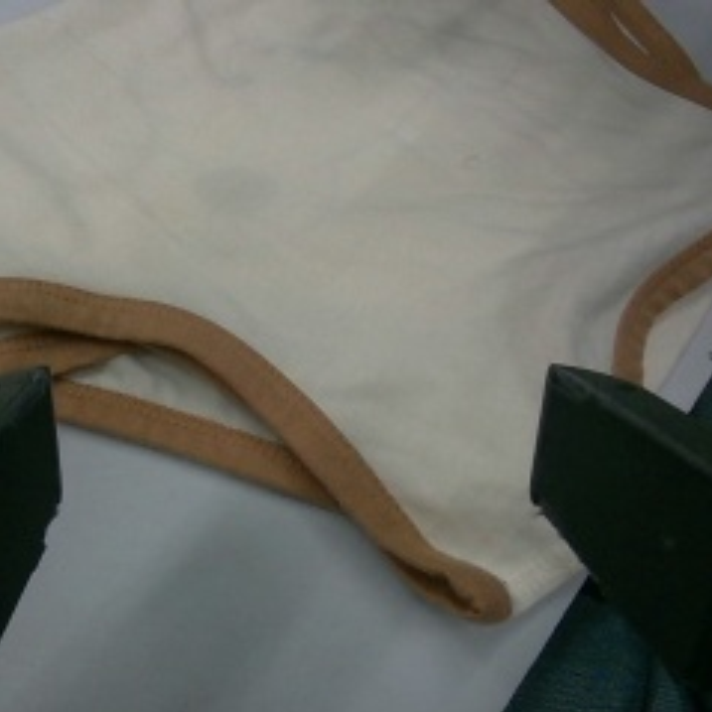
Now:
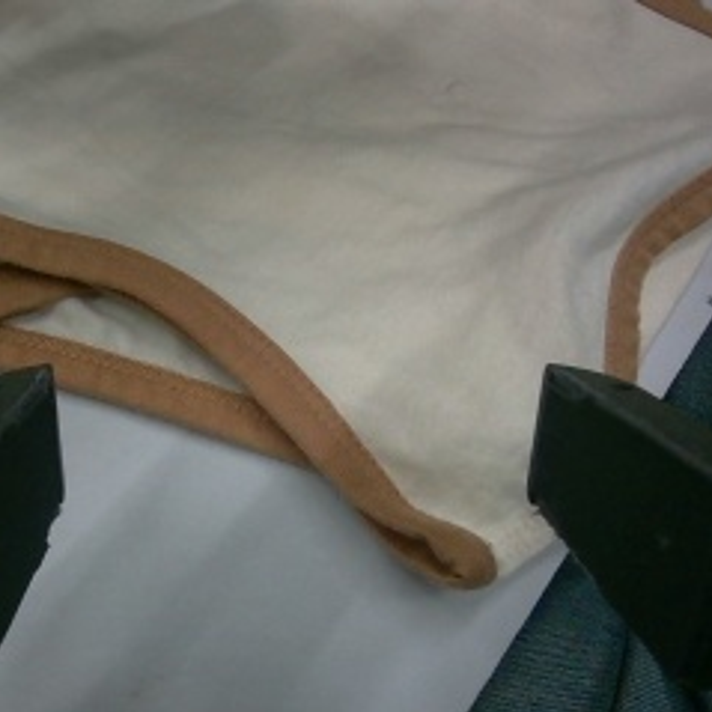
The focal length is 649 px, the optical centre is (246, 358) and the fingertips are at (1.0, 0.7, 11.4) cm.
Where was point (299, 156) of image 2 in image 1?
[329, 227]
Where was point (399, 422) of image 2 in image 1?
[421, 470]
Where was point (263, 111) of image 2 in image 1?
[296, 187]
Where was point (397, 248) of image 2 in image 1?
[418, 310]
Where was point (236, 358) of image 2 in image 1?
[272, 410]
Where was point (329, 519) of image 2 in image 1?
[357, 559]
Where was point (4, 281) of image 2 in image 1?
[66, 342]
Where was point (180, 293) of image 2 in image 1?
[224, 349]
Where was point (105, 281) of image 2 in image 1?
[156, 339]
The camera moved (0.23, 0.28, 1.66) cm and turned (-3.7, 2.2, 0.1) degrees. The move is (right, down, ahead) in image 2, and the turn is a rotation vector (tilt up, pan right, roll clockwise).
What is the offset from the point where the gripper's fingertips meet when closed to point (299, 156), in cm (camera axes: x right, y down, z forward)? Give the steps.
In image 1: (329, 227)
Lens distortion: small
Corrected for the turn = (329, 227) rotated by (3.7, -2.2, -0.1) degrees = (305, 183)
Shift in y = 183 - 156 = 27 px
Pixels from centre = 183 - 358 = -175 px
Depth = (focal length * move down - pixels from centre * move ahead) / shift = (649 * 0.28 - (-175) * 1.66) / 27 = (181.72 - (-290.5)) / 27 = 472.22 / 27 = 17.5 cm
Right of the camera = (x - centre x) * depth / focal length = (299 - 246) * 17.5 / 649 = 1.4 cm
Down from the camera = (y - centre y) * depth / focal length = (156 - 358) * 17.5 / 649 = -5.4 cm
From the fingertips = (right, down, depth) - fingertips = (1.4, -5.4, 17.5) - (1.0, 0.7, 11.4) = (0.4, -6.1, 6.1) cm
Is that point where the fingertips would close? no
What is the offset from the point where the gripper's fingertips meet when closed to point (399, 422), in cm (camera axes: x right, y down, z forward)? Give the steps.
In image 1: (421, 470)
Lens distortion: small
Corrected for the turn = (421, 470) rotated by (3.7, -2.2, -0.1) degrees = (393, 426)
Shift in x = 393 - 399 = -6 px, too small to triangulate
Estimated depth: about 13.8 cm
Right of the camera = (x - centre x) * depth / focal length = (399 - 246) * 13.8 / 649 = 3.3 cm
Down from the camera = (y - centre y) * depth / focal length = (422 - 358) * 13.8 / 649 = 1.4 cm
From the fingertips = (right, down, depth) - fingertips = (3.3, 1.4, 13.8) - (1.0, 0.7, 11.4) = (2.3, 0.7, 2.4) cm
Is that point where the fingertips would close? no
